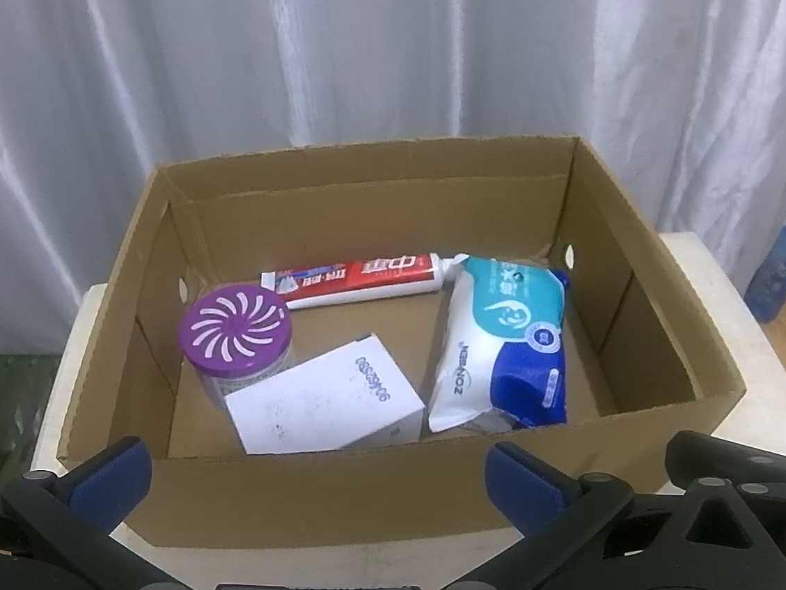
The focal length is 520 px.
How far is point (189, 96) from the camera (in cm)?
42.4
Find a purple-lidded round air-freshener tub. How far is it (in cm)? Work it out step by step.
Position in the image: (237, 333)
Edges: (191, 363), (286, 308)
Size in pixels = √((286 − 191)² + (363 − 308)²) = 110 px
Actual size ≈ 6.4 cm
Distance = focal length × actual size ÷ size in pixels = 520 × 6.4 ÷ 110 = 30.3 cm
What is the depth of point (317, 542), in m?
0.256
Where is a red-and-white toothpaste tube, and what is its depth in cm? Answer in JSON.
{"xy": [392, 276], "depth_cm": 36.2}
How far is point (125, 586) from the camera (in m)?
0.062
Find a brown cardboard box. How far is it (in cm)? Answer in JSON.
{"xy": [651, 368], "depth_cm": 25.1}
